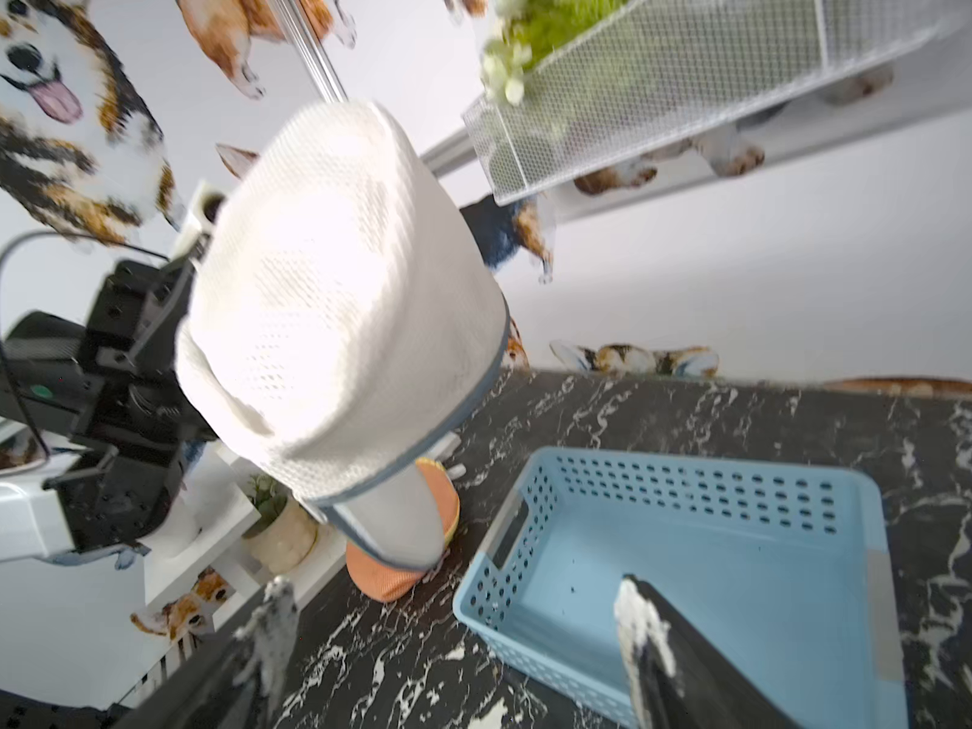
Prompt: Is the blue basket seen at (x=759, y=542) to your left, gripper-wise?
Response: no

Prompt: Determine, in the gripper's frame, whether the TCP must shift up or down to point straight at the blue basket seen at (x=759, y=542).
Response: Down.

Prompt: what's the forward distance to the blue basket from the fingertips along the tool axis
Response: Roughly 21.5 cm.

